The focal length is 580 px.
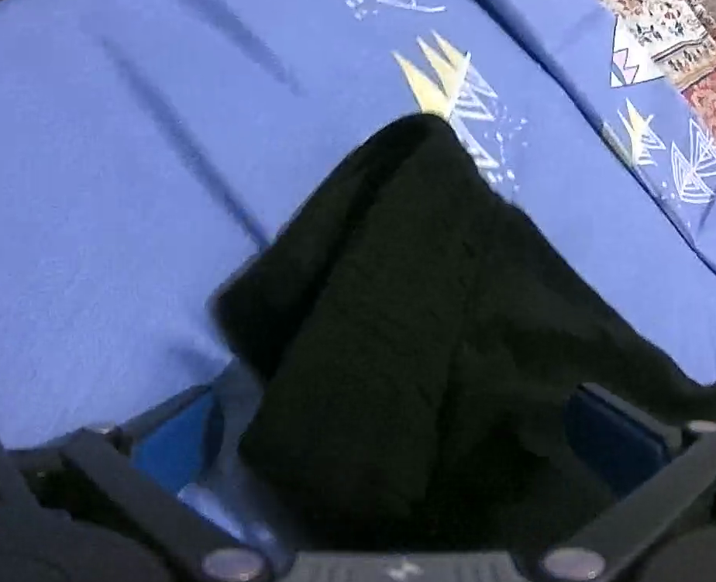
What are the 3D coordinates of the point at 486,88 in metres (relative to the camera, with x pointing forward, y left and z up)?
(0.373, -0.087, 0.139)

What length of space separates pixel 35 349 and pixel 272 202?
0.097 metres

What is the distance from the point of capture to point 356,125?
24.8cm

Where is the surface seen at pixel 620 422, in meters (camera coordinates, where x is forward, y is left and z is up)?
(0.112, -0.055, -0.029)

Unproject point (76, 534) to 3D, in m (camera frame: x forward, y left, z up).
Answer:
(0.065, 0.037, -0.032)

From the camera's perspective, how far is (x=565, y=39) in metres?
0.497

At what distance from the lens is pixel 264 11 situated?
24.7 centimetres

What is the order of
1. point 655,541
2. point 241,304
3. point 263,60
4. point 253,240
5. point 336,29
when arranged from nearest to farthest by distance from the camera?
point 655,541, point 241,304, point 253,240, point 263,60, point 336,29

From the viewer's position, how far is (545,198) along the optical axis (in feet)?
1.155

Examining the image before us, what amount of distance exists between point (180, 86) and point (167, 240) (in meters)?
0.069

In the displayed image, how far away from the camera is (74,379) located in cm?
12.9

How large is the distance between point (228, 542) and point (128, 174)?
0.131 m

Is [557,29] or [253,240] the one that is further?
[557,29]

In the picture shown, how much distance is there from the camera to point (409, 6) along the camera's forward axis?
36.8cm

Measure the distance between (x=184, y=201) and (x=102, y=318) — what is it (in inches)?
1.97

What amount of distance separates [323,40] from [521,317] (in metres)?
0.166

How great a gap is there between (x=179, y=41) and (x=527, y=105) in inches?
11.57

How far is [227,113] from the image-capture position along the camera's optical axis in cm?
20.4

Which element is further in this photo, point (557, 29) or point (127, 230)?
point (557, 29)

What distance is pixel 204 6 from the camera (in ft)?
0.737

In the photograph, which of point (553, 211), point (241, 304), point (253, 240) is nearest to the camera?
point (241, 304)

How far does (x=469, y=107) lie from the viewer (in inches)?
13.36
